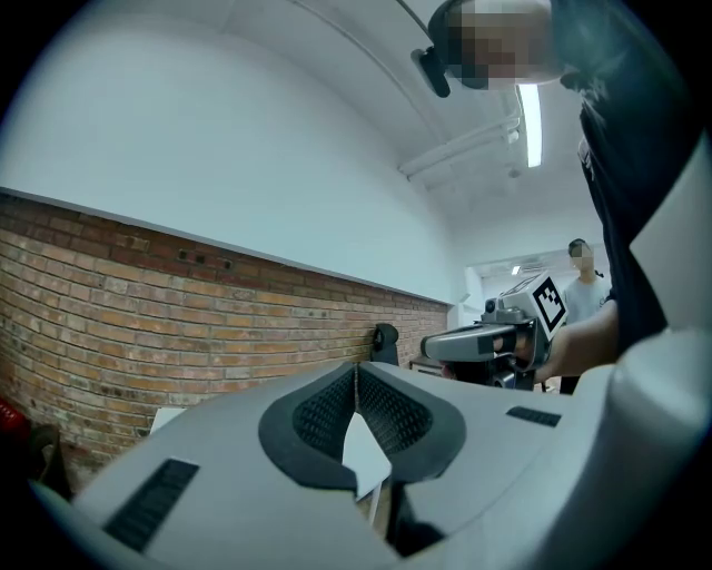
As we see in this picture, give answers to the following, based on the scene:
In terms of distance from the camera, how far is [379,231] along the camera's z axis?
4.000ft

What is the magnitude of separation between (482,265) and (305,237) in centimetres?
315.5

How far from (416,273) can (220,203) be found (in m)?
1.581

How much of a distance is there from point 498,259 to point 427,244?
5.268 feet

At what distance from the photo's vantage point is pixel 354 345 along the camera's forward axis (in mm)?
1108

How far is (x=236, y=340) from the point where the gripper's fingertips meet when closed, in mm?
757

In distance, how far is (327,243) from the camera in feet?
2.832

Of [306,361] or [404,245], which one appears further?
[404,245]

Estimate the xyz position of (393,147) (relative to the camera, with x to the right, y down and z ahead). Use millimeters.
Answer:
(477, -1619, 1681)

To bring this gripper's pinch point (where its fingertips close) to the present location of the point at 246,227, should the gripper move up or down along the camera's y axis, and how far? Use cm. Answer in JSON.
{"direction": "up", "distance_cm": 26.8}

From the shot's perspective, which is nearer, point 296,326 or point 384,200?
point 296,326

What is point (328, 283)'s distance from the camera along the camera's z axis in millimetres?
1017

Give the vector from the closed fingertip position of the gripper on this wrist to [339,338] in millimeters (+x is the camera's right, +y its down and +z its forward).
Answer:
(-95, 307, 919)

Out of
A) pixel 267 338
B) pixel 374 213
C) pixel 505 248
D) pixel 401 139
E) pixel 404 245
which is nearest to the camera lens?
pixel 267 338

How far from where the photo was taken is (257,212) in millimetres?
615

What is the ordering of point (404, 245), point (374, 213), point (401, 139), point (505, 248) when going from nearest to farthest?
point (374, 213)
point (404, 245)
point (401, 139)
point (505, 248)

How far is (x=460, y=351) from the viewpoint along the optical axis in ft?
0.530

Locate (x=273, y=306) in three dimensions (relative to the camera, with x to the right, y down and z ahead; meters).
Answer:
(-0.390, 0.120, 0.766)

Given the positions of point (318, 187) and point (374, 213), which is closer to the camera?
point (318, 187)

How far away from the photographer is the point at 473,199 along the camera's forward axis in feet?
8.181

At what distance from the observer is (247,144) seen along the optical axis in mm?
575

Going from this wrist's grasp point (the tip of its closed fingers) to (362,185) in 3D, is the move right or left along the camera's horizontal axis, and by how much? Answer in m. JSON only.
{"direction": "right", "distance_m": 0.055}

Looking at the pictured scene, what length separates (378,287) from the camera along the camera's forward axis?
4.484 ft

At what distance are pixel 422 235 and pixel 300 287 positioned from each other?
5.063 ft

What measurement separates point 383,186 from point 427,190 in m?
1.460

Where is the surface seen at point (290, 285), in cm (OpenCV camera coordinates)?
(-32.6, 1.9, 84.5)

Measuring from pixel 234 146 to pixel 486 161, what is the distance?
2.817m
